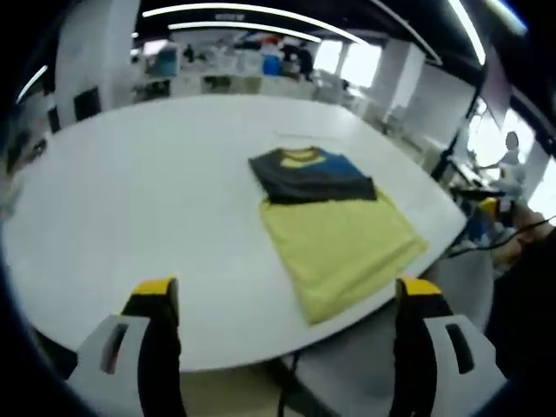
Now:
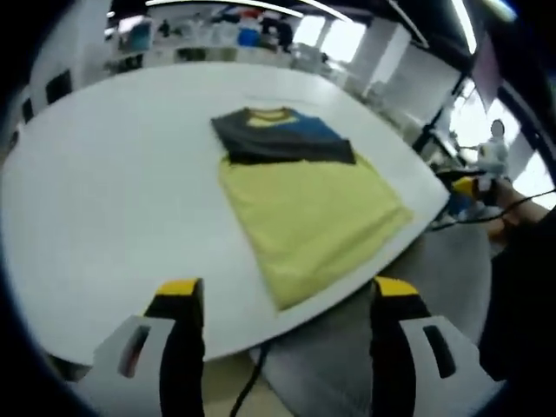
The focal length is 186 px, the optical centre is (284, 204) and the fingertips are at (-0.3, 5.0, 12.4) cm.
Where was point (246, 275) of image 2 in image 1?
[282, 297]
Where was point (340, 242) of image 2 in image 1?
[361, 272]
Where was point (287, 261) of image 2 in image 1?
[318, 287]
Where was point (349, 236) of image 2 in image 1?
[368, 267]
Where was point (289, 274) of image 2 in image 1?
[319, 296]
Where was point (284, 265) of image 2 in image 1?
[315, 290]
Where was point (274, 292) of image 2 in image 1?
[307, 310]
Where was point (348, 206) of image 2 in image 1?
[369, 240]
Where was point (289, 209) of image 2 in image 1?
[320, 245]
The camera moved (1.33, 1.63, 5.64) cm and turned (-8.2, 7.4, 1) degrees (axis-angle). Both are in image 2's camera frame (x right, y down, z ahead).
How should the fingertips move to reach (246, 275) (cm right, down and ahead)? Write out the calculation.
Match in image 1: (282, 297)
Lens distortion: too large to triangulate
Depth by eye ~ 19.7 cm
Right of the camera ~ -4.4 cm
Down from the camera ~ 8.1 cm
From the fingertips = (right, down, depth) - fingertips = (-4.4, 8.1, 19.7) - (-0.3, 5.0, 12.4) = (-4.1, 3.1, 7.3) cm
Between the fingers? no
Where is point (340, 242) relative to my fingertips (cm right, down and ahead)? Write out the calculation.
Match in image 1: (361, 272)
Lens distortion: too large to triangulate
Depth by eye ~ 25.6 cm
Right of the camera ~ 8.1 cm
Down from the camera ~ 5.6 cm
From the fingertips = (right, down, depth) - fingertips = (8.1, 5.6, 25.6) - (-0.3, 5.0, 12.4) = (8.4, 0.6, 13.2) cm
Between the fingers? no
